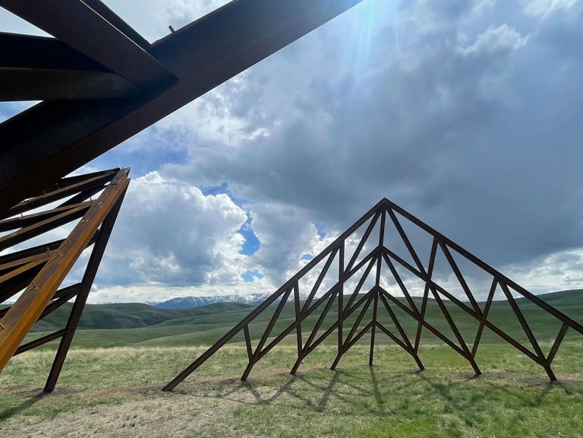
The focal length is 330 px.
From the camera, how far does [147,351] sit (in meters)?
31.0

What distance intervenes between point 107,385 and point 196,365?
5213 millimetres

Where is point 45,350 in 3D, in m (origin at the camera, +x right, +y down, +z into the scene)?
(-29.69, 15.79, 39.82)

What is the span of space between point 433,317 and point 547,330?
22.8 meters

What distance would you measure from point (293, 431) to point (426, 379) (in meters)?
9.95

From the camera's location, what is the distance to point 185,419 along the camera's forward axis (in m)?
10.6

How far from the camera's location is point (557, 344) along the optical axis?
47.3 feet

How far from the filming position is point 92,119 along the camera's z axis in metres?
3.37

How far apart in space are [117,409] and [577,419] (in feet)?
48.5

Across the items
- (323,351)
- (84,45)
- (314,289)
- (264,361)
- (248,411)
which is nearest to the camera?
(84,45)

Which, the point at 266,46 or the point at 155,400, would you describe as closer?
the point at 266,46

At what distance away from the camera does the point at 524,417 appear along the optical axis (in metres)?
10.3

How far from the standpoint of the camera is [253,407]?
11817 mm

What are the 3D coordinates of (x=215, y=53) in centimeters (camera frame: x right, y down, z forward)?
(-76, -165, 330)

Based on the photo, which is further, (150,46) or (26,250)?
(26,250)

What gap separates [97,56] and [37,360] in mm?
31409

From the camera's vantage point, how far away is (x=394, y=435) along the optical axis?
893cm

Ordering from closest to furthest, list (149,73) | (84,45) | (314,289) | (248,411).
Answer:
(84,45)
(149,73)
(248,411)
(314,289)

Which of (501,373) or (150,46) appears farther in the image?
(501,373)

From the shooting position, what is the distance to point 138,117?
11.3ft

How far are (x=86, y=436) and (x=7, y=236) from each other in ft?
20.3

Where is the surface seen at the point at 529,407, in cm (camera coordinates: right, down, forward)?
(819, 649, 1138)

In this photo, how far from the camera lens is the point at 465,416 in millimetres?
10518
